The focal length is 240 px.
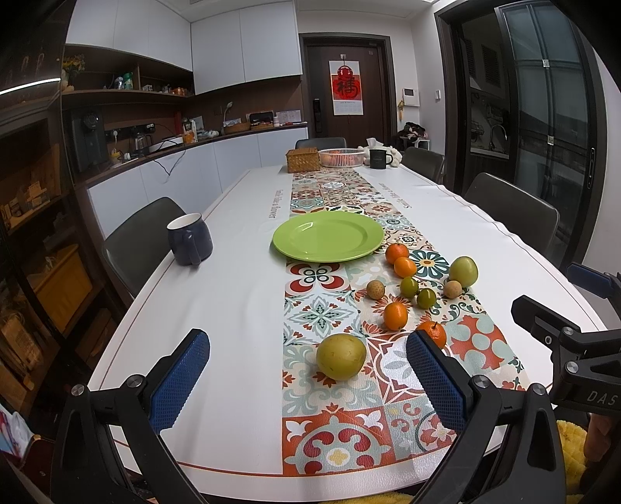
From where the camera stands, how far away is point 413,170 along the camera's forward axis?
1056 millimetres

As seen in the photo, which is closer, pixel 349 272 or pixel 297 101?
pixel 349 272

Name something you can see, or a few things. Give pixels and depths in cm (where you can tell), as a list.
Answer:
- dark blue mug [189,239]: 40.6 cm
- white basket [342,157]: 110.4 cm
- mandarin [434,333]
- black mug [379,159]: 105.2 cm
- big yellow-green fruit [340,357]: 20.6 cm
- green pear-shaped fruit [463,270]: 30.0 cm

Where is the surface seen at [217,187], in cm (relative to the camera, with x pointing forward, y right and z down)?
(204.7, -84.2, -71.5)

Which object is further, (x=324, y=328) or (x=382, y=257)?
(x=382, y=257)

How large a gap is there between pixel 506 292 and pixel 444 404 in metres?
0.364

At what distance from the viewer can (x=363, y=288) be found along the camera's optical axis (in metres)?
0.350

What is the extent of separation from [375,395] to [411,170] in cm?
113.5

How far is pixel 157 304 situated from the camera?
1.158 ft

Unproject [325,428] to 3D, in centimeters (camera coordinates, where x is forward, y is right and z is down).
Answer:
(18.3, 1.6, 15.3)

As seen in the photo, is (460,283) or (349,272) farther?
(349,272)

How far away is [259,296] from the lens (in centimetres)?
35.4

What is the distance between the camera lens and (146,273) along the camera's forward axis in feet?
1.494

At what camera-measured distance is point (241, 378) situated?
237 millimetres

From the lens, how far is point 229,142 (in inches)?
76.81

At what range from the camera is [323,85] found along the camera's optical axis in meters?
2.041

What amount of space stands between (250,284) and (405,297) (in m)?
0.241

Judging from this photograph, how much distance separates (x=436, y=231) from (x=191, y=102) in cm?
262.4
